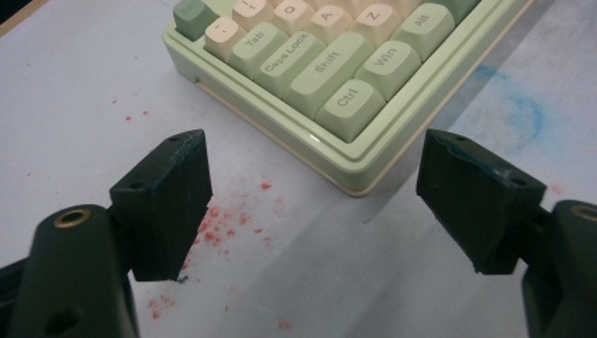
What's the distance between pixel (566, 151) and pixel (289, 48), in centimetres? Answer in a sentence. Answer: As the crow flies, pixel (566, 151) to pixel (289, 48) is 11.6cm.
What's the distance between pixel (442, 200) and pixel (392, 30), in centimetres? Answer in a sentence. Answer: As the crow flies, pixel (442, 200) to pixel (392, 30) is 7.7cm.
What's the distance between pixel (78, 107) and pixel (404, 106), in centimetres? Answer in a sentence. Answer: As the crow flies, pixel (78, 107) to pixel (404, 106) is 21.5cm.
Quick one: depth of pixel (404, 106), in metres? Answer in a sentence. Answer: The distance between the lens and pixel (404, 106) is 0.116m.
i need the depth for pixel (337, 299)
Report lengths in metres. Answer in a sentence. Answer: Pixel (337, 299) lies at roughly 0.111m from the camera.
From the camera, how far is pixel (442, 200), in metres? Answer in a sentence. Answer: In camera coordinates, pixel (442, 200) has a depth of 0.094m.
